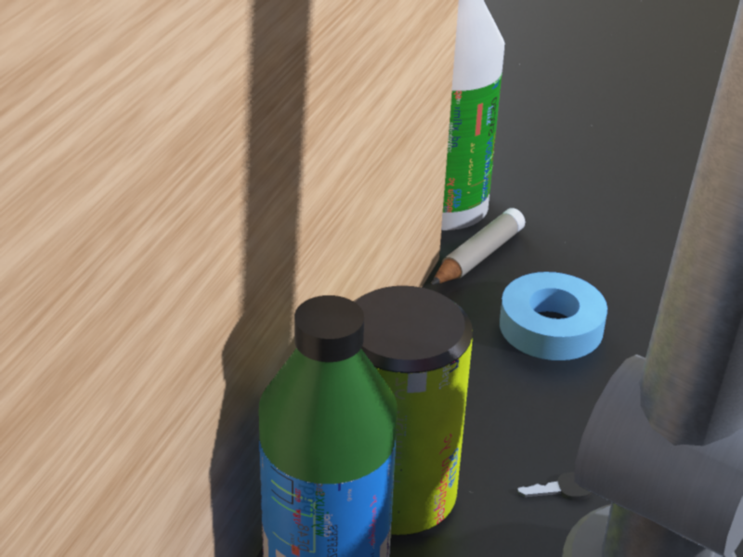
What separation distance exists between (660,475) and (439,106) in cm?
31.1

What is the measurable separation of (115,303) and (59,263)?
0.045 metres

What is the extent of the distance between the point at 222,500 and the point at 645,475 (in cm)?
19.3

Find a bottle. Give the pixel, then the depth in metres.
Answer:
(327,441), 0.549 metres

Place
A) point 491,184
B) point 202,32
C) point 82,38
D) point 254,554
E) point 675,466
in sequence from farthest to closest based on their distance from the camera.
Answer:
1. point 491,184
2. point 254,554
3. point 675,466
4. point 202,32
5. point 82,38

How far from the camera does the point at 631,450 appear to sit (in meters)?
0.551

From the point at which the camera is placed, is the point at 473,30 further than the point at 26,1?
Yes

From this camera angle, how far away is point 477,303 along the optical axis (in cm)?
83.5

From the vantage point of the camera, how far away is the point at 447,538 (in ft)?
2.204

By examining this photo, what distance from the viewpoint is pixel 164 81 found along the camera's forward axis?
0.435 metres

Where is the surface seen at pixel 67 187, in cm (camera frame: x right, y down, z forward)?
(-9.4, -2.8, 39.3)

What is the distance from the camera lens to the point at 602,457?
0.559 m

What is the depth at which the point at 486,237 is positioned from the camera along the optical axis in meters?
0.867

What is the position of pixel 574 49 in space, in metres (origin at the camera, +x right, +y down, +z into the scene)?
(0.181, -0.204, 1.132)

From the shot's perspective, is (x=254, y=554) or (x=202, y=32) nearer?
(x=202, y=32)

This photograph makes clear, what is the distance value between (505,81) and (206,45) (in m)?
0.652

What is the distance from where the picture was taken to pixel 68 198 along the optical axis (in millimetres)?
395

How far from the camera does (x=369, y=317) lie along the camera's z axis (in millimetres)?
624
